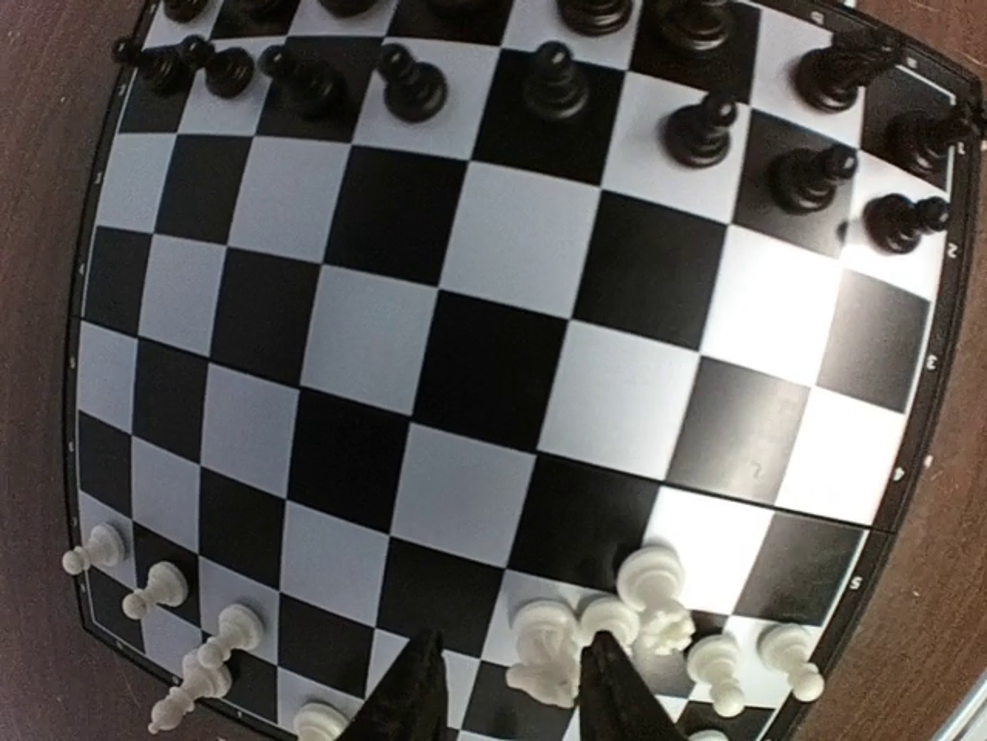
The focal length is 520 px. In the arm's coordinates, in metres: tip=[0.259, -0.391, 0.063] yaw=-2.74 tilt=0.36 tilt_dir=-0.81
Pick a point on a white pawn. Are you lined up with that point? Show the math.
White pawn: pixel (782, 647)
Where the gripper would land: (530, 579)
Error right in the picture ≈ 0.071 m
Error up in the picture ≈ -0.020 m
Picture right, in the arm's axes = (cos(yaw), sin(yaw)) = (cos(-2.74), sin(-2.74)) = (-0.920, -0.391)
Picture up, in the arm's axes = (-sin(yaw), cos(yaw)) = (0.391, -0.920)
Move = error right · picture right + error up · picture up = 0.071 · (-0.920, -0.391) + (-0.020) · (0.391, -0.920) = (-0.073, -0.009) m
New position = tip + move = (0.259, -0.391) + (-0.073, -0.009) = (0.186, -0.400) m
Distance to move = √((-0.073)² + (-0.009)²) = 0.074 m
Lined up (within 0.02 m)? 0.074 ≥ 0.02, so no
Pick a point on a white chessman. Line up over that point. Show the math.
White chessman: pixel (546, 625)
Where the gripper would land: (530, 579)
Error right in the picture ≈ 0.006 m
Error up in the picture ≈ -0.010 m
Picture right, in the arm's axes = (cos(yaw), sin(yaw)) = (cos(-2.74), sin(-2.74)) = (-0.920, -0.391)
Picture up, in the arm's axes = (-sin(yaw), cos(yaw)) = (0.391, -0.920)
Move = error right · picture right + error up · picture up = 0.006 · (-0.920, -0.391) + (-0.010) · (0.391, -0.920) = (-0.009, 0.007) m
New position = tip + move = (0.259, -0.391) + (-0.009, 0.007) = (0.250, -0.384) m
Distance to move = √((-0.009)² + 0.007²) = 0.011 m
Lined up before moving (within 0.02 m)? 0.011 < 0.02, so yes
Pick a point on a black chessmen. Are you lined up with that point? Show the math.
Black chessmen: pixel (830, 76)
Where the gripper would land: (530, 579)
Error right in the picture ≈ 0.073 m
Error up in the picture ≈ 0.126 m
Picture right, in the arm's axes = (cos(yaw), sin(yaw)) = (cos(-2.74), sin(-2.74)) = (-0.920, -0.391)
Picture up, in the arm's axes = (-sin(yaw), cos(yaw)) = (0.391, -0.920)
Move = error right · picture right + error up · picture up = 0.073 · (-0.920, -0.391) + 0.126 · (0.391, -0.920) = (-0.018, -0.144) m
New position = tip + move = (0.259, -0.391) + (-0.018, -0.144) = (0.241, -0.535) m
Distance to move = √((-0.018)² + (-0.144)²) = 0.145 m
Lined up (within 0.02 m)? 0.145 ≥ 0.02, so no
